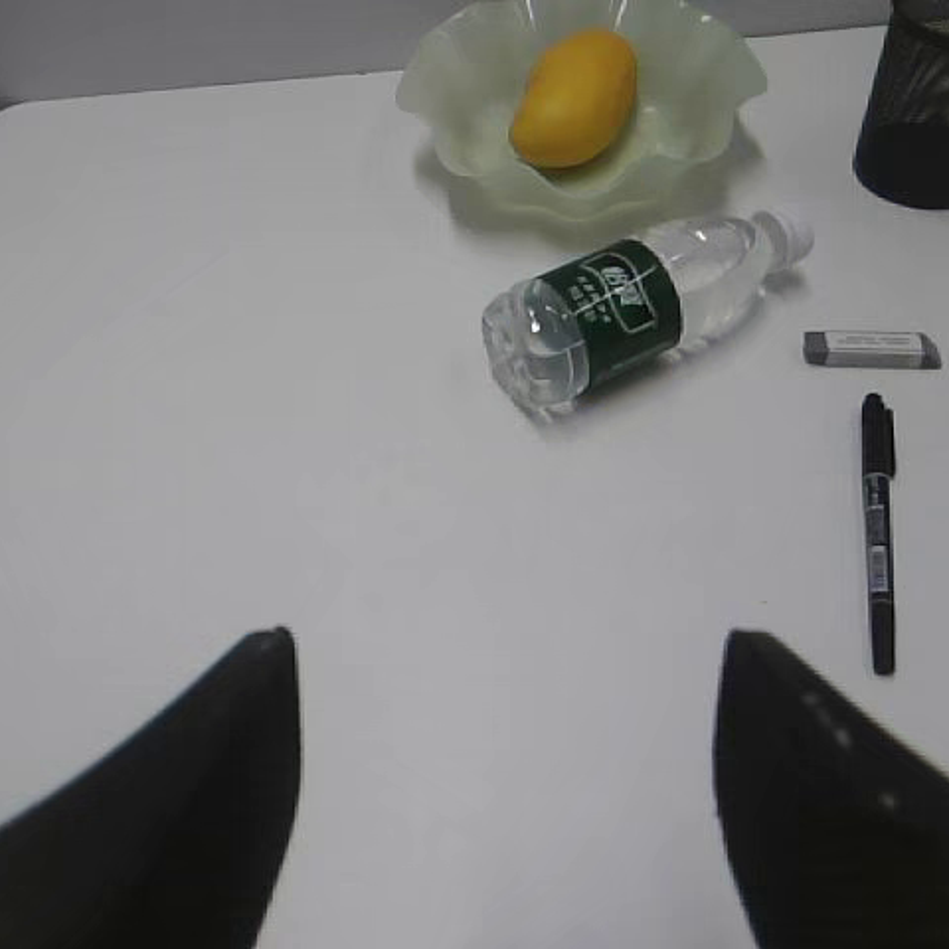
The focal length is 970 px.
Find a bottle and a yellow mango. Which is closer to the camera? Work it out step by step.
Bottle: at (677, 285), depth ≈ 44.8 cm
Yellow mango: at (582, 87), depth ≈ 56.0 cm
Depths: 44.8 < 56.0
Closer to the camera: bottle
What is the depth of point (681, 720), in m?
0.361
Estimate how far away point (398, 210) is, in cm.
57.6
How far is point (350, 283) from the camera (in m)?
0.536
